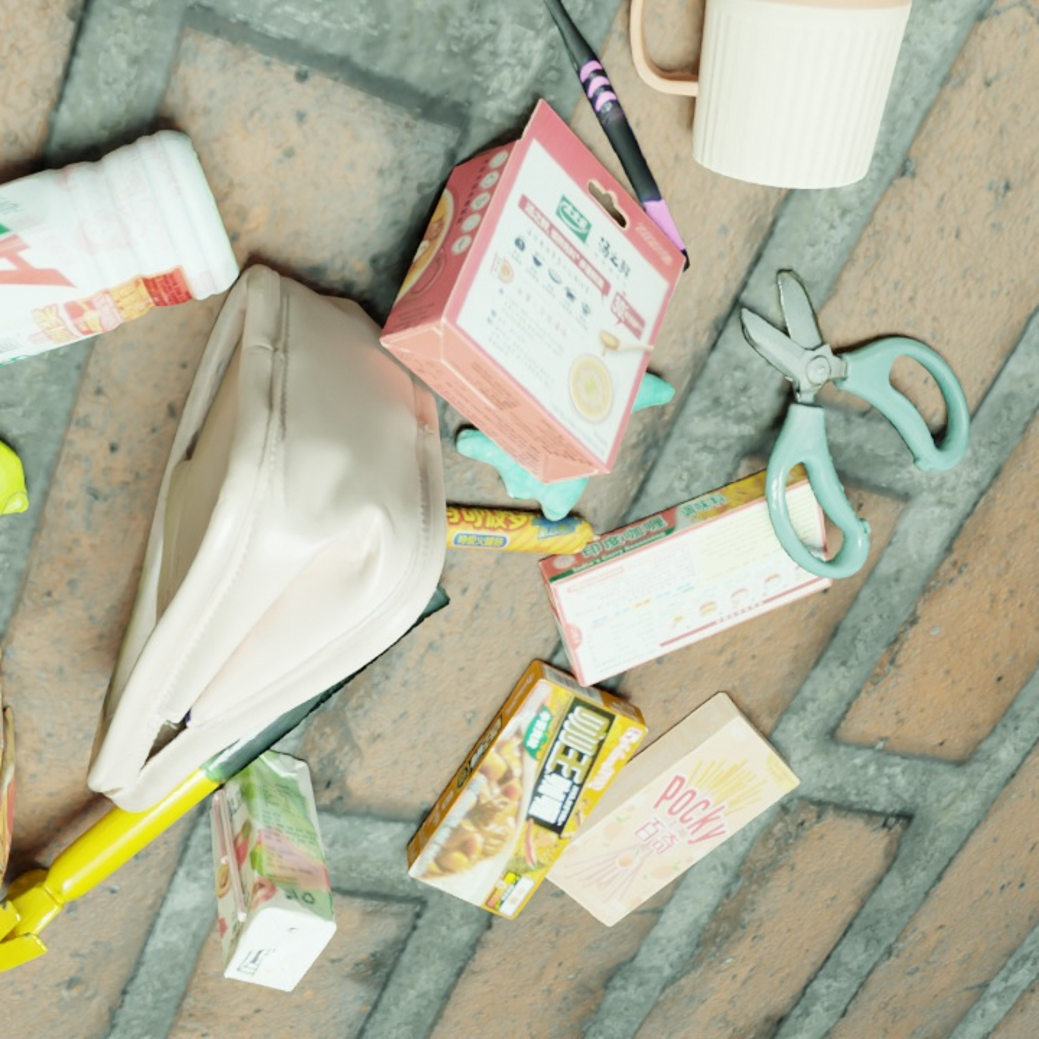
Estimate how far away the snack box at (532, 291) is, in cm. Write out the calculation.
Endpoints: (438, 204), (642, 378)
Actual size ~ 12.0 cm
Apparent size = sqrt((642 - 438)**2 + (378 - 204)**2) = 268 px
Focal length ~ 1320 px
Distance = focal length * actual size / apparent size = 1320 * 12.0 / 268 = 59.1 cm
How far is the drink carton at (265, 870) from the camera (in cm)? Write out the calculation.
Endpoints: (262, 754), (290, 991)
Actual size ~ 12.5 cm
Apparent size = sqrt((290 - 262)**2 + (991 - 754)**2) = 239 px
Distance = focal length * actual size / apparent size = 1320 * 12.5 / 239 = 69.0 cm
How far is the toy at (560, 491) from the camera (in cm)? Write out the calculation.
Endpoints: (459, 453), (674, 390)
Actual size ~ 11.2 cm
Apparent size = sqrt((674 - 459)**2 + (453 - 390)**2) = 224 px
Distance = focal length * actual size / apparent size = 1320 * 11.2 / 224 = 66.0 cm
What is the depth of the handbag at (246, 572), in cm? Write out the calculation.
Endpoints: (271, 266), (130, 810)
Actual size ~ 24.2 cm
Apparent size = sqrt((271 - 130)**2 + (810 - 266)**2) = 562 px
Distance = focal length * actual size / apparent size = 1320 * 24.2 / 562 = 56.8 cm
